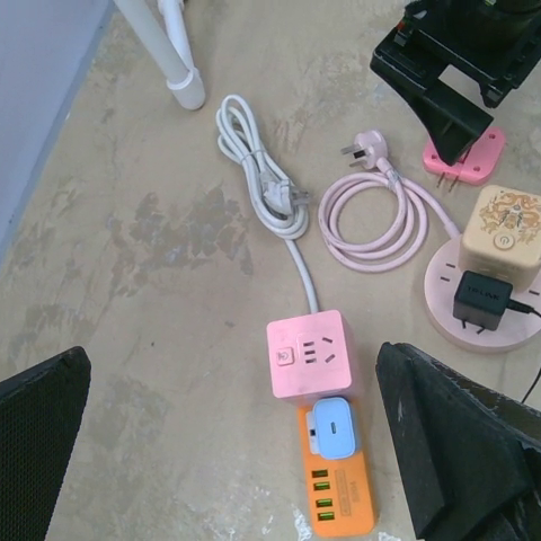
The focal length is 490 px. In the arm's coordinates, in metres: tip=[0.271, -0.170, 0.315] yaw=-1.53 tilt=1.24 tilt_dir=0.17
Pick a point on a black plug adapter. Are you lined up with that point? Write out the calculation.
Black plug adapter: pixel (480, 299)
Going straight down, the gripper lands at: (378, 426)
Error right in the image ≈ 0.088 m
Error up in the image ≈ 0.078 m
Image right, in the arm's axes = (cos(yaw), sin(yaw)) = (cos(-1.53), sin(-1.53)) = (0.041, -0.999)
Image up, in the arm's axes = (-sin(yaw), cos(yaw)) = (0.999, 0.041)
Move = error right × image right + error up × image up = 0.088 × (0.041, -0.999) + 0.078 × (0.999, 0.041) = (0.082, -0.085) m
Goal = tip + move = (0.271, -0.170) + (0.082, -0.085) = (0.353, -0.255) m
Distance to move = √(0.082² + (-0.085)²) = 0.118 m
Lined up (within 0.02 m)? 0.118 ≥ 0.02, so no
